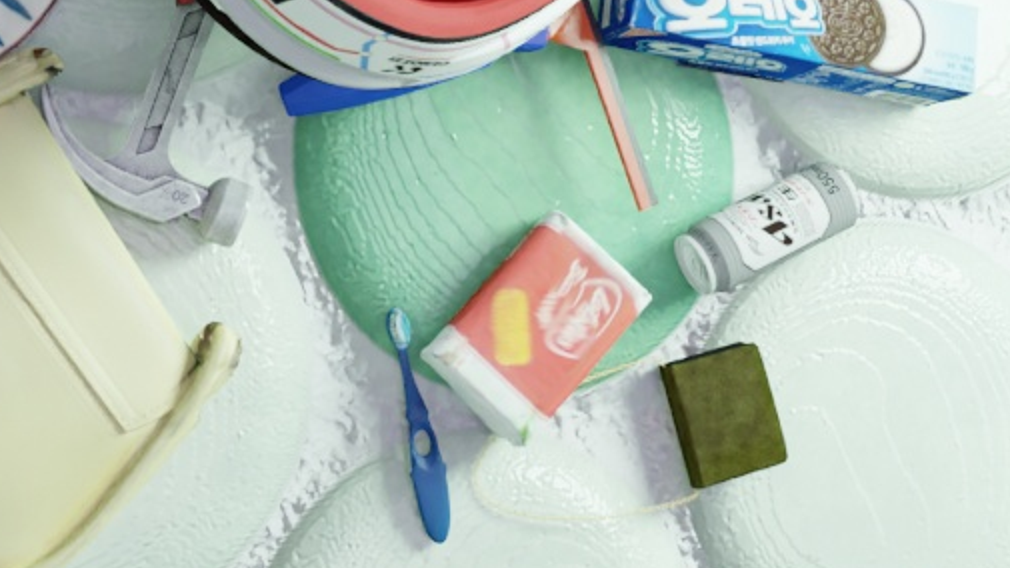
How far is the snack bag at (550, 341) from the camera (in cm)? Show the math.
Edge pixels: (606, 252), (467, 405)
Physical span ≈ 11.6 cm
Span in pixels = √((606 − 467)² + (405 − 252)²) = 207 px
Focal length ≈ 1840 px
Depth = focal length × physical span ÷ span in pixels = 1840 × 11.6 ÷ 207 = 103.1 cm
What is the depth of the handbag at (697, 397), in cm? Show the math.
Edge pixels: (487, 506), (771, 389)
Physical span ≈ 17.6 cm
Span in pixels = √((771 − 487)² + (506 − 389)²) = 307 px
Depth = focal length × physical span ÷ span in pixels = 1840 × 17.6 ÷ 307 = 105.5 cm
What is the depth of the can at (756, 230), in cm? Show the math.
Edge pixels: (682, 273), (850, 180)
Physical span ≈ 11.2 cm
Span in pixels = √((850 − 682)² + (273 − 180)²) = 192 px
Depth = focal length × physical span ÷ span in pixels = 1840 × 11.2 ÷ 192 = 107.3 cm
